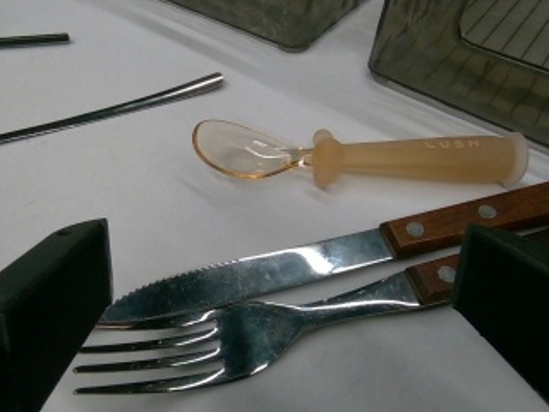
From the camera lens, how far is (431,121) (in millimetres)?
179

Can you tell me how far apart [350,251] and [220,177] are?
62mm

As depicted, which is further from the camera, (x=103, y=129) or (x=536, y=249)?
(x=103, y=129)

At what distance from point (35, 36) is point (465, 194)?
0.254m

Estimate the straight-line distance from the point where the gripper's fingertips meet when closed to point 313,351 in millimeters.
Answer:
41

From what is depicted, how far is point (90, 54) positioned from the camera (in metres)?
0.211

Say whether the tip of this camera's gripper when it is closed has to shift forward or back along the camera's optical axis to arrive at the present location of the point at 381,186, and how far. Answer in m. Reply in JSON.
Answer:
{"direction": "forward", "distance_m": 0.042}

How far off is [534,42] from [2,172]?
27.8cm

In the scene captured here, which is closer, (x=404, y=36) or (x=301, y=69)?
(x=404, y=36)

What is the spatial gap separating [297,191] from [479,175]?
2.78 inches

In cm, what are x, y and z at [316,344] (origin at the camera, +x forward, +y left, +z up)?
(11.8, -1.3, -4.3)

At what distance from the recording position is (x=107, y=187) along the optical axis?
0.504 feet

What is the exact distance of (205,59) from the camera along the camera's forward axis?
20.7 cm

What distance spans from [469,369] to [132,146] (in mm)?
154

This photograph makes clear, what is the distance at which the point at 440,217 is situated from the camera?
0.138m

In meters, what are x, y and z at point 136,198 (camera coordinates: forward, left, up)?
(0.150, 0.057, 0.003)

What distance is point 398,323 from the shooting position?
12.2 cm

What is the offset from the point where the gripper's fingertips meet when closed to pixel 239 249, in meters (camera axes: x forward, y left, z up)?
(0.024, 0.012, -0.010)

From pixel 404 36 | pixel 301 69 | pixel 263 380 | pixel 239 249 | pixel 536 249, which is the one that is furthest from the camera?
pixel 301 69

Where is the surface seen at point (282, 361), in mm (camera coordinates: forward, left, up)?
(115, -2, -48)

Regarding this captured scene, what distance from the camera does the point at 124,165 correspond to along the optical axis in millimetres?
161

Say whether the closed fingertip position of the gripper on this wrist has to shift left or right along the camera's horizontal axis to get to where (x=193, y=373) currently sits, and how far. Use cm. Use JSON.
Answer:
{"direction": "left", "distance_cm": 2.4}

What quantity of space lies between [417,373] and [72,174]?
153mm

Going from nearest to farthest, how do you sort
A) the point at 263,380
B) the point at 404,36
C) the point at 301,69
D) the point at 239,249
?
the point at 263,380
the point at 239,249
the point at 404,36
the point at 301,69

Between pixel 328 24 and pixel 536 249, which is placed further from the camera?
pixel 328 24

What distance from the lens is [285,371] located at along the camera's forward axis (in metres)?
0.113

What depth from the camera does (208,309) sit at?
12.2 centimetres
